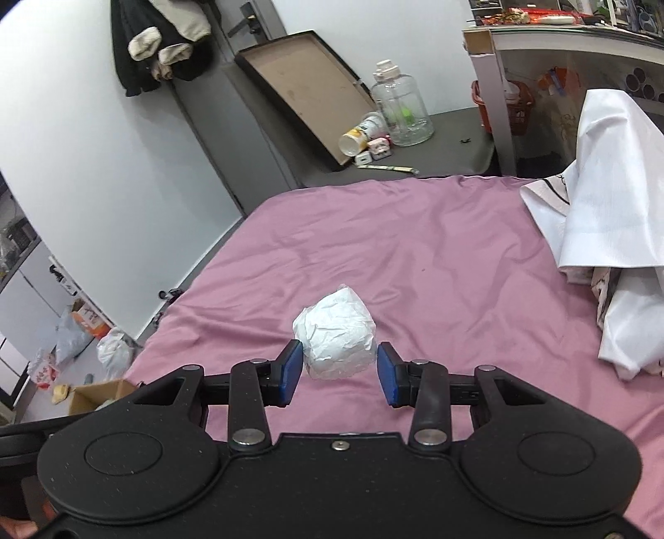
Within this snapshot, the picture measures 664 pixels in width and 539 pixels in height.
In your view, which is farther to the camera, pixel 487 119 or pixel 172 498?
pixel 487 119

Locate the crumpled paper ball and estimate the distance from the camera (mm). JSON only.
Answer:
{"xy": [337, 337], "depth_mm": 132}

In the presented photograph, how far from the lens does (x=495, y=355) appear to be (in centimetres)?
23.0

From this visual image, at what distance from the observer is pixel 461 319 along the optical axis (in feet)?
0.910

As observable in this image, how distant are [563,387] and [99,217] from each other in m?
1.534

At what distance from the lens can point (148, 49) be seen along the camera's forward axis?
29.17 inches

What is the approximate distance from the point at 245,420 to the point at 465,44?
480mm

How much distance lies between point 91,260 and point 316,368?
55.41 inches

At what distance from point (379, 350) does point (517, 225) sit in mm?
287

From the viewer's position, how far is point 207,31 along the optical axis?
0.818 m

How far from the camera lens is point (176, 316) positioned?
462 mm

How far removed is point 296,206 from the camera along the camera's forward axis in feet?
1.875

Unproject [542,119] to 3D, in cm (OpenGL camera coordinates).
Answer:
(48.5, 37.1, -55.8)

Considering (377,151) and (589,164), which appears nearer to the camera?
(589,164)

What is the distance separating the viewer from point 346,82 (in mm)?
835

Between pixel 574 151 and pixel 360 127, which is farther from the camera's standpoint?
pixel 360 127

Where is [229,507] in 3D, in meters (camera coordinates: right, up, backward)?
(-0.018, -0.038, -0.037)

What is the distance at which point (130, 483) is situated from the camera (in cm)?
3.5
